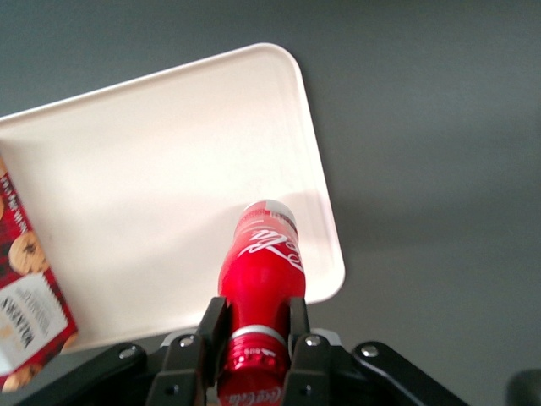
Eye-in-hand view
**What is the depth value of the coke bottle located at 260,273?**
Around 5.7 inches.

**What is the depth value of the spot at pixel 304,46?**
Around 11.5 inches.

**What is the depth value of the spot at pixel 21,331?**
Around 11.5 inches.

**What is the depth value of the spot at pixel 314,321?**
Around 13.8 inches.

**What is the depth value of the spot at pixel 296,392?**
Around 3.0 inches.

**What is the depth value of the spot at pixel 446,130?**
Around 11.9 inches.

